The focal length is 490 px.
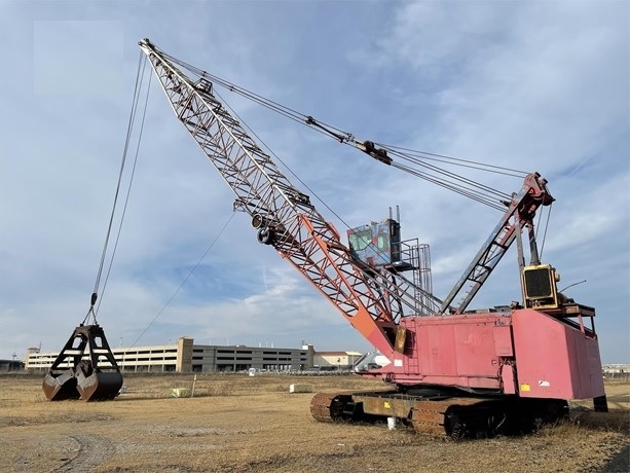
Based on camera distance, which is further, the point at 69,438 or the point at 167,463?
the point at 69,438

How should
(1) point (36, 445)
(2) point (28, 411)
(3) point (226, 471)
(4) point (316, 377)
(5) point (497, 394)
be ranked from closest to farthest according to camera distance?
(3) point (226, 471) < (1) point (36, 445) < (5) point (497, 394) < (2) point (28, 411) < (4) point (316, 377)

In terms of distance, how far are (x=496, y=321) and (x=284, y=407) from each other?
11.8 metres

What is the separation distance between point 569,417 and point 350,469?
11184mm

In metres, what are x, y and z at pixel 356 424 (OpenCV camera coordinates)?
(1.29, 5.88, 15.29)

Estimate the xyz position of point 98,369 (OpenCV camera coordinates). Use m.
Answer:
(-10.31, 6.33, 23.21)

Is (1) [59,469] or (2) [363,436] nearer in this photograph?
(1) [59,469]

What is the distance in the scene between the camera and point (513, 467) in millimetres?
9105

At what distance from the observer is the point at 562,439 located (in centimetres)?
1252

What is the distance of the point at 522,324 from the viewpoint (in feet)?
42.5

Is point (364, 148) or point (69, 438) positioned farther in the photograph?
point (364, 148)

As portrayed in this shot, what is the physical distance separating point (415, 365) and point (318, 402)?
10.9 ft

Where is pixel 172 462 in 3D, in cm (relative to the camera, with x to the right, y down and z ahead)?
(-272, 429, 928)

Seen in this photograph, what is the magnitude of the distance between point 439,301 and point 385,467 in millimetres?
9800

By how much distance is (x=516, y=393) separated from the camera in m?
12.8

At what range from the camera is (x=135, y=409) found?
20.2 m

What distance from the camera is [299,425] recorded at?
15062 millimetres

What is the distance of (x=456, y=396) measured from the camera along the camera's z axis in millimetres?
14621

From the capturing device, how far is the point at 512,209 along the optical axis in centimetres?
1663

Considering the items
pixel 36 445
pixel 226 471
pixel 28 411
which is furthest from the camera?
pixel 28 411

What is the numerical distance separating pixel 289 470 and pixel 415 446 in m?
4.01

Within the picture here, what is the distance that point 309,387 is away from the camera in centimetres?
3594

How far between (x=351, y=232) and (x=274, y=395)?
13555 mm
